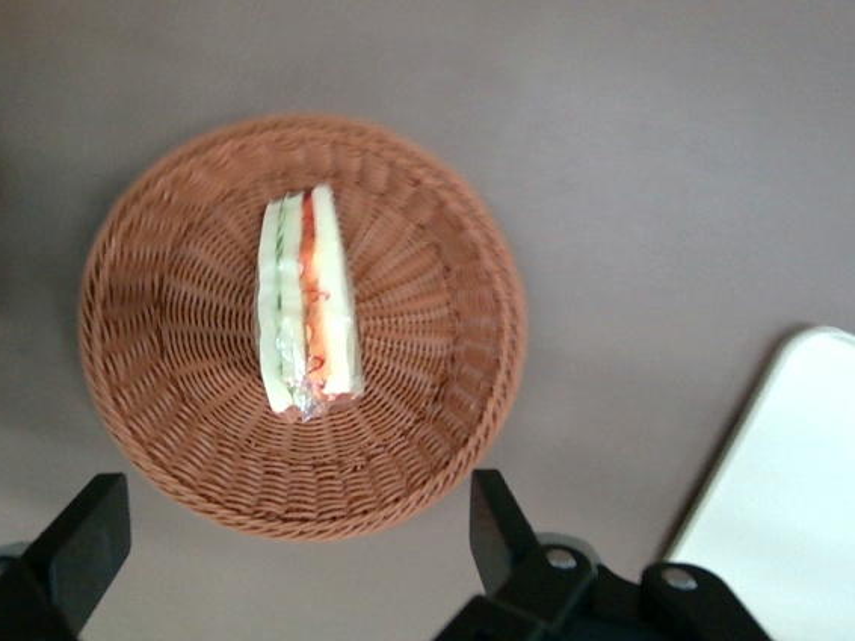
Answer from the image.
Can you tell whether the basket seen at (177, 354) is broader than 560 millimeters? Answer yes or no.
no
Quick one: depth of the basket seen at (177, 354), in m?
about 0.428 meters
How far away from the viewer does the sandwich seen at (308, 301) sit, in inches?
about 13.8 inches
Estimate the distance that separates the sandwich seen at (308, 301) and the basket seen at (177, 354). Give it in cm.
about 13.8 centimeters
